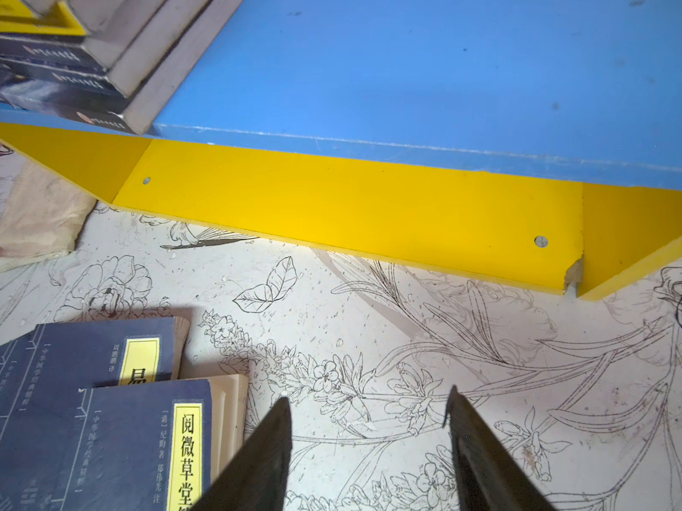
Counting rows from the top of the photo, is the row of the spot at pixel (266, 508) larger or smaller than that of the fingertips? larger
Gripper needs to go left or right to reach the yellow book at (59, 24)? left
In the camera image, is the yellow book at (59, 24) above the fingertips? yes
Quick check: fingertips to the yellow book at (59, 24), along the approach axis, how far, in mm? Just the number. 93
